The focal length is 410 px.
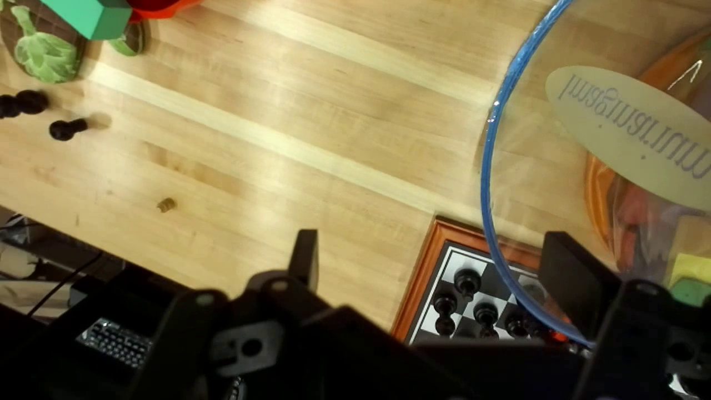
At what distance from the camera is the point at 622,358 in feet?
0.27

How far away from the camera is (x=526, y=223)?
0.46 metres

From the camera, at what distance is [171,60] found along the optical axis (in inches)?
18.88

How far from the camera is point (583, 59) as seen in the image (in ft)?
1.26

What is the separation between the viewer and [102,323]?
1.03 meters

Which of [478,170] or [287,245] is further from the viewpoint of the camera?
[287,245]

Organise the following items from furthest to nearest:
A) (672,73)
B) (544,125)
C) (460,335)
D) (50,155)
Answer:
(50,155) → (460,335) → (544,125) → (672,73)

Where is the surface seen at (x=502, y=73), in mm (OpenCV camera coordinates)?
(145, -126, 404)

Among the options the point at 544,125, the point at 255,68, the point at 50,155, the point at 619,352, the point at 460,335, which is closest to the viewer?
the point at 619,352

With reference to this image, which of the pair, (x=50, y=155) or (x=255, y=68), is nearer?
(x=255, y=68)

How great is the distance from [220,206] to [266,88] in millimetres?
175

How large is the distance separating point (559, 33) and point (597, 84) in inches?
4.90

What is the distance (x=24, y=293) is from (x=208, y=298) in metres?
2.67

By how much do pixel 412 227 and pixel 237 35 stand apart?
295 mm

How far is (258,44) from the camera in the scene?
44.8cm

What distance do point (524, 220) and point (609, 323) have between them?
0.39 m

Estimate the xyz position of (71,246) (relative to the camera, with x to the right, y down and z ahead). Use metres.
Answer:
(-1.475, 0.240, 2.118)

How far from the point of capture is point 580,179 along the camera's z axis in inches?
16.77

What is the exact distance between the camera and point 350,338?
0.09 metres

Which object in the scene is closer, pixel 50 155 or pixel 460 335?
pixel 460 335

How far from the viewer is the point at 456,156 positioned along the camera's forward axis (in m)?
0.45

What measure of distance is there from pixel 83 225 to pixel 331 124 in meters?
0.43

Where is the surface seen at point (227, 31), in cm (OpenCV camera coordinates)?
(-14.2, -18.6, 45.0)
